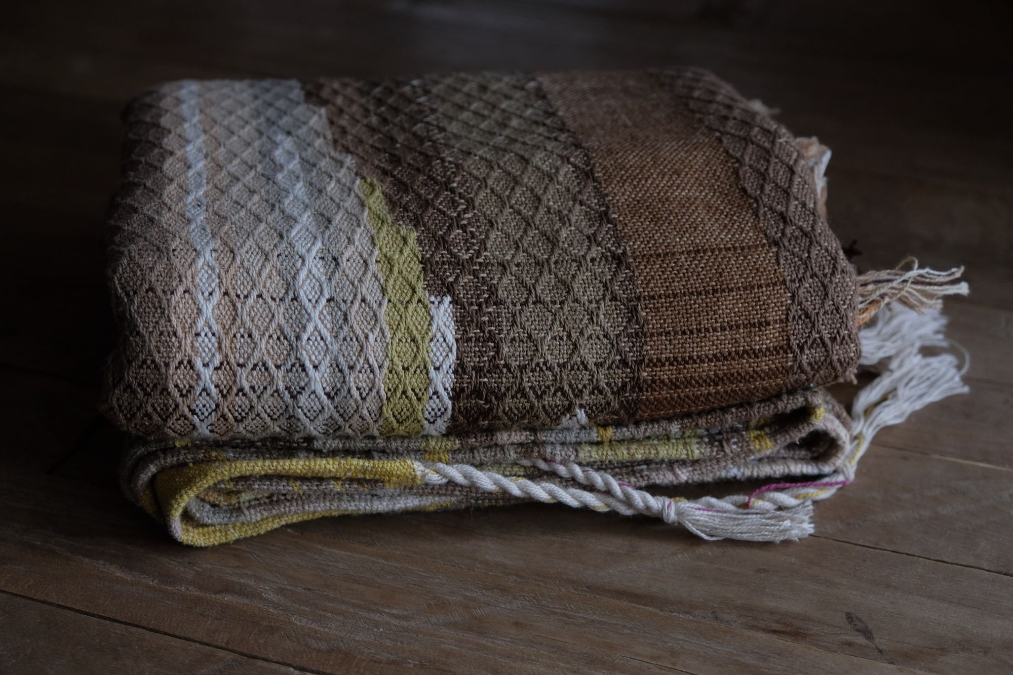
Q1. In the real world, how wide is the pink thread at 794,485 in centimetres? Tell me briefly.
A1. A gripper closing on the pink thread at 794,485 needs an opening of about 0.2 centimeters.

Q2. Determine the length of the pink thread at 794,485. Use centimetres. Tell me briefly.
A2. The longest measurement of the pink thread at 794,485 is around 4.7 centimeters.

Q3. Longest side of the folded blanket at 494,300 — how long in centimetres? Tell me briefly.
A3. The maximum extent of the folded blanket at 494,300 is roughly 34.6 centimeters.

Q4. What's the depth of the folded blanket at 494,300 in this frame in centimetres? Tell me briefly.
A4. The folded blanket at 494,300 is at a depth of 56.2 centimeters.

